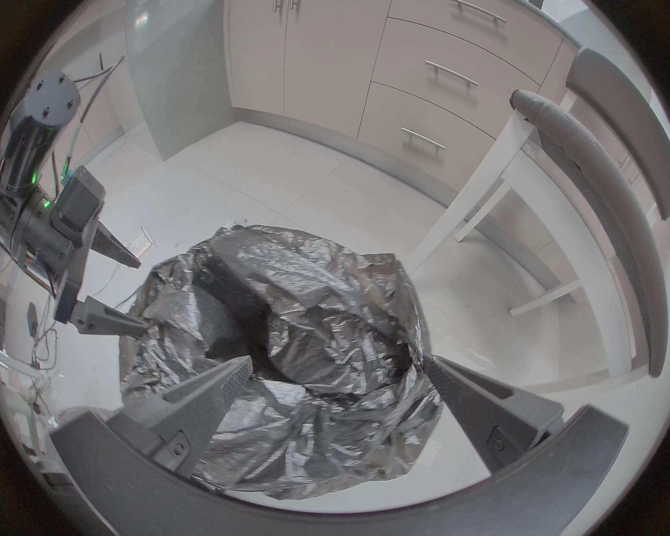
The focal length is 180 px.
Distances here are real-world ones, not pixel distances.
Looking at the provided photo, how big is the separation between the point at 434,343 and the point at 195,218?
772 millimetres

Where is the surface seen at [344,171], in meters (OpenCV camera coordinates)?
(0.034, -0.379, 0.657)

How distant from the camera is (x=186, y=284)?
0.428 ft

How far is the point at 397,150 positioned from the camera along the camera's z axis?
1.821 ft

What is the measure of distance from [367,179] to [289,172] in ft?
0.975

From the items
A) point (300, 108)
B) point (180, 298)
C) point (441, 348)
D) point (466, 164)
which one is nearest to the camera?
point (180, 298)

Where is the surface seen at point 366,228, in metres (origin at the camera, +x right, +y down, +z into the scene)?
(0.093, -0.120, 0.531)

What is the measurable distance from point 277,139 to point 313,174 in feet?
1.167

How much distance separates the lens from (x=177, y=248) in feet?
1.352

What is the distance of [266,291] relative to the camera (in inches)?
5.36

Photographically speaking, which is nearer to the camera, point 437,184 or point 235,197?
point 235,197

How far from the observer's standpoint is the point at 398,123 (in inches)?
18.80

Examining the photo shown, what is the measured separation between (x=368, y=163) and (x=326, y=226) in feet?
1.393

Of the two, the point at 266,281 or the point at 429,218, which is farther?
the point at 429,218

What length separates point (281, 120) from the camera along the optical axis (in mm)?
732

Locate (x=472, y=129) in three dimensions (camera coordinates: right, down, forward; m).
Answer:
(0.402, -0.406, 0.366)

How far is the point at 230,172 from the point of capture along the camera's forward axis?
1.916ft

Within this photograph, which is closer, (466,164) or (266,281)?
(266,281)

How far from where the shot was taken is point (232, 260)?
13.8 cm

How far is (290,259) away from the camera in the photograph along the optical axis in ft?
0.470

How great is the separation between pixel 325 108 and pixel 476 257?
791 mm

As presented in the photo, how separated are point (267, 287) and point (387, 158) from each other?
2.412ft

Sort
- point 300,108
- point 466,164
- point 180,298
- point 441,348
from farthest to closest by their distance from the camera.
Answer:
point 300,108, point 466,164, point 441,348, point 180,298
